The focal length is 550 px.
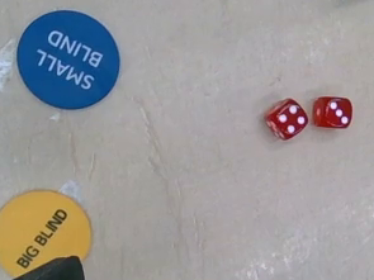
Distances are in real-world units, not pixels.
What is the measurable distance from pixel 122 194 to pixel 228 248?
6.7 centimetres

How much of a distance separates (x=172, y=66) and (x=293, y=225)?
0.12 m

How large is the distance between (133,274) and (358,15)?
19.8 cm

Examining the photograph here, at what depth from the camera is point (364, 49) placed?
321 millimetres

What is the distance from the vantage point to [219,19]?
0.30m

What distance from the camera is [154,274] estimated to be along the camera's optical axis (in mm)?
303

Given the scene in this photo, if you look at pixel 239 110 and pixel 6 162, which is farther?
pixel 239 110

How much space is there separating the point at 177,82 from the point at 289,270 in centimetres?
12.7

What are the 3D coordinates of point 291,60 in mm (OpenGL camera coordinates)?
(60, 46, -313)

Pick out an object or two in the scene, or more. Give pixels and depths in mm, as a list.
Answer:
- orange disc (40,232): 288 mm
- blue disc (67,60): 288 mm

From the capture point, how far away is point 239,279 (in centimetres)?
31.1

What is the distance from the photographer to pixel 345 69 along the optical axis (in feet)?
1.05

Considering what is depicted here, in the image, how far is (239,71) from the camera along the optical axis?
1.009 feet

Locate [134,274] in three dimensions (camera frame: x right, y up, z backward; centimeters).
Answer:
(-2.8, -7.3, -30.1)

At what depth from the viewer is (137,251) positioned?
11.84 inches

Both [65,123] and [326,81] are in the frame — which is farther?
[326,81]

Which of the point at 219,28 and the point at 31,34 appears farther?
the point at 219,28

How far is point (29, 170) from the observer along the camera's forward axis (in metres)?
0.29
